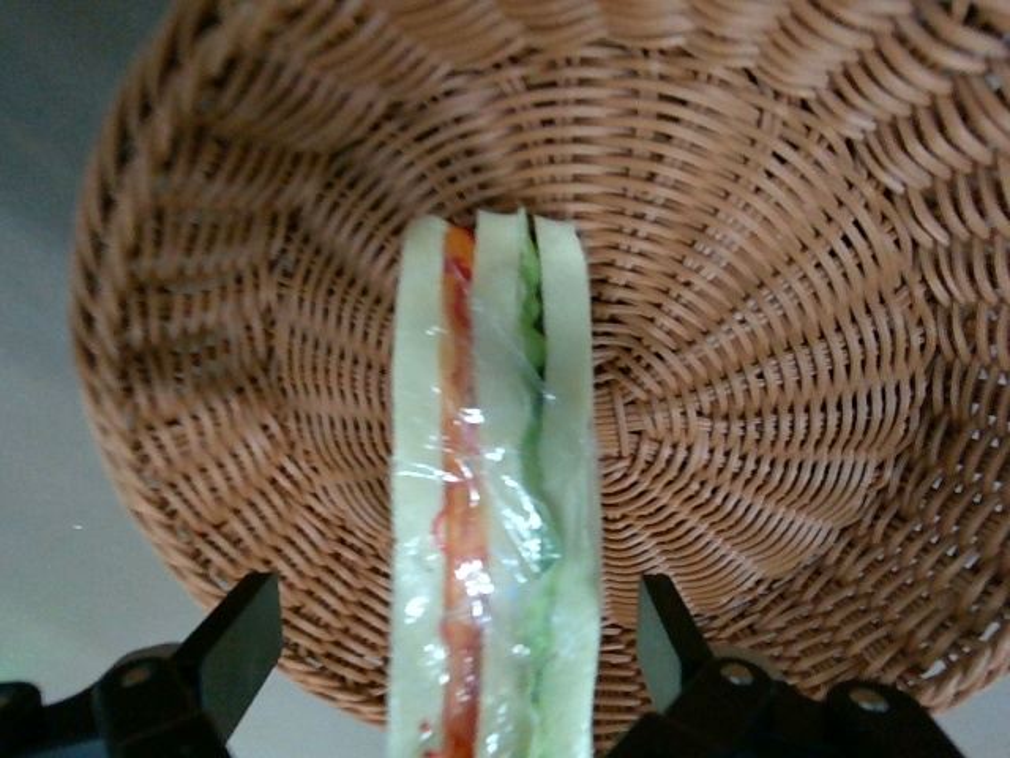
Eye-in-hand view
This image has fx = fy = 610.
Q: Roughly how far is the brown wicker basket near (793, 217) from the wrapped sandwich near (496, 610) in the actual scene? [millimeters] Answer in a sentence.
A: In the real scene, the brown wicker basket near (793, 217) and the wrapped sandwich near (496, 610) are separated by 130 mm, point to point.
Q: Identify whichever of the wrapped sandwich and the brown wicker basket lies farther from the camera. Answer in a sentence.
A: For the wrapped sandwich versus the brown wicker basket, the deeper object is the brown wicker basket.
